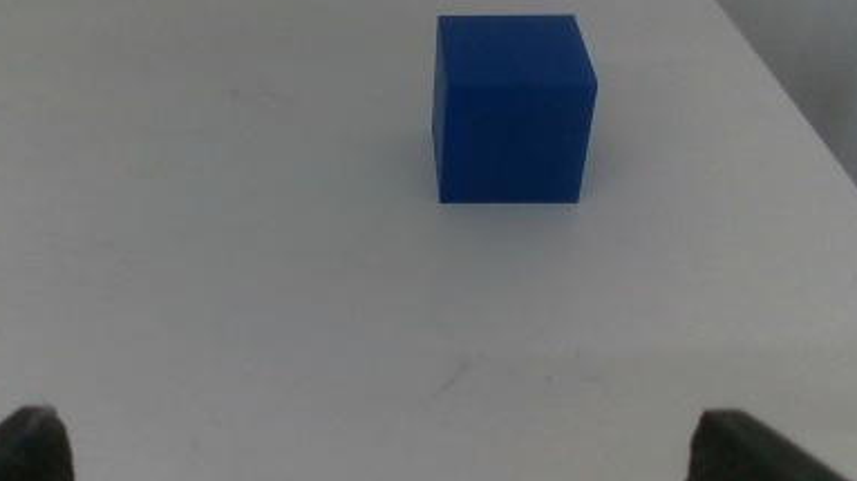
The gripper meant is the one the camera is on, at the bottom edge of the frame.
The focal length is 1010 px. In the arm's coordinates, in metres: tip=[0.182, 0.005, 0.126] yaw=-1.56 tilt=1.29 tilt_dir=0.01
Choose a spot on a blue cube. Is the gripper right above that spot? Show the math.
Blue cube: at (515, 81)
Spot straight below the gripper: below the image
Gap right in the image ≈ 0.055 m
Gap up in the image ≈ 0.224 m
Image right, in the arm's axes = (cos(yaw), sin(yaw)) = (cos(-1.56), sin(-1.56)) = (0.011, -1.000)
Image up, in the arm's axes = (-sin(yaw), cos(yaw)) = (1.000, 0.011)
Move = gap right × image right + gap up × image up = 0.055 × (0.011, -1.000) + 0.224 × (1.000, 0.011) = (0.225, -0.053) m
Target = tip + move = (0.182, 0.005) + (0.225, -0.053) = (0.407, -0.048) m
Distance to move = √(0.225² + (-0.053)²) = 0.231 m
Lined up (within 0.02 m)? 0.231 ≥ 0.02, so no
